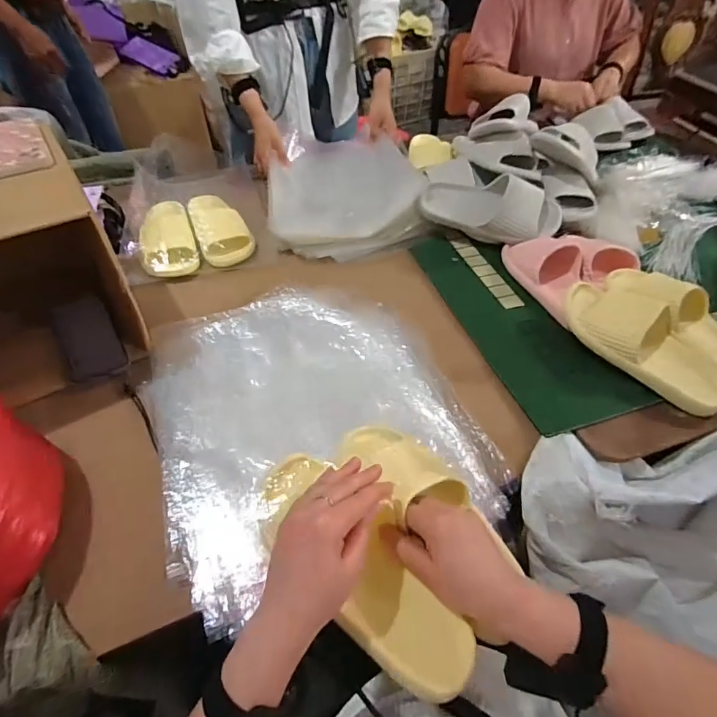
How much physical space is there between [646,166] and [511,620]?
45.30 inches

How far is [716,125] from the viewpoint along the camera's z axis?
4.196 ft

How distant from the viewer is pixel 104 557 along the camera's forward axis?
0.581 metres

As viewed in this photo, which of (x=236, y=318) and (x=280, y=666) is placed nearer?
(x=280, y=666)

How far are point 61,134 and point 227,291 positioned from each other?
0.801m

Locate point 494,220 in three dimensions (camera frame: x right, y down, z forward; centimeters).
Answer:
(26.1, -26.4, 83.1)

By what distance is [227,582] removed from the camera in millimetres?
455

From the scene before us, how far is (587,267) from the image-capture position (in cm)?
78.0

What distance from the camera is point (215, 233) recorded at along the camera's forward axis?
0.840 metres

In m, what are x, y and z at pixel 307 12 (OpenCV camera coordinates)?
(-0.113, -0.772, 0.968)

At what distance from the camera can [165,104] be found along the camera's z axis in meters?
2.038

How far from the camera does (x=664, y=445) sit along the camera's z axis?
0.606 meters

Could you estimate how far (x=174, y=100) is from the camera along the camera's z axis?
2.039 meters

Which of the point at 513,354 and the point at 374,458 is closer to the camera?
the point at 374,458

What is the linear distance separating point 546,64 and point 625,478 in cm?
135.9

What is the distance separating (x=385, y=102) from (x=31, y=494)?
41.21 inches

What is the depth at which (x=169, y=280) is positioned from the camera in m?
0.783

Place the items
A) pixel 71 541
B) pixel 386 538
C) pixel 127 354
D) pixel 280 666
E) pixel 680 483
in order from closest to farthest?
pixel 280 666
pixel 386 538
pixel 71 541
pixel 680 483
pixel 127 354

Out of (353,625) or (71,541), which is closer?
(353,625)

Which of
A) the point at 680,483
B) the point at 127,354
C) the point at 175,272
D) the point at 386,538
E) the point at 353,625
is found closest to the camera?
the point at 353,625

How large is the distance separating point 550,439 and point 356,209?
1.988 feet

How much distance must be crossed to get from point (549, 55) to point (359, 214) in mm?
981

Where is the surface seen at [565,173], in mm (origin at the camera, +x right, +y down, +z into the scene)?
(455, -408, 956)
